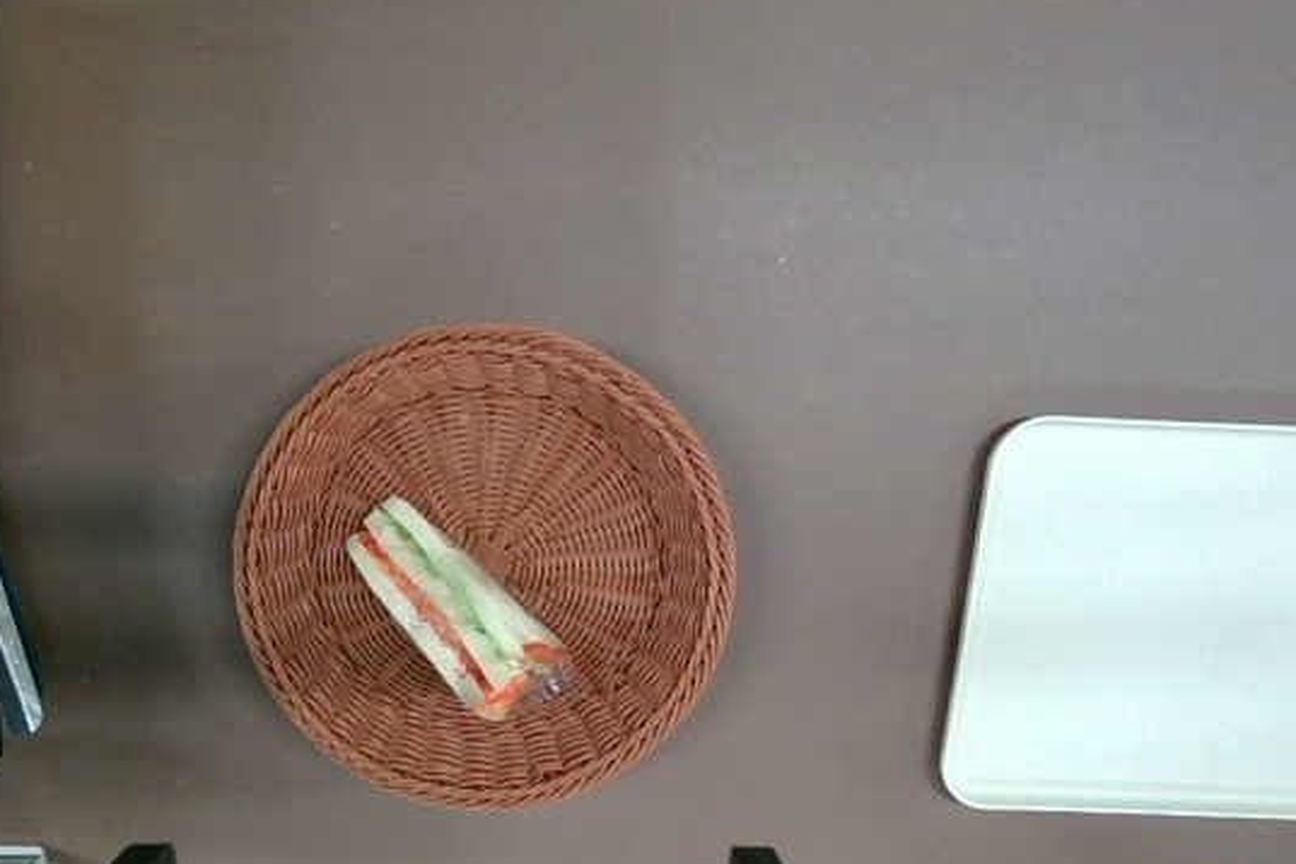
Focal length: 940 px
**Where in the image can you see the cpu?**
Can't see any cpu.

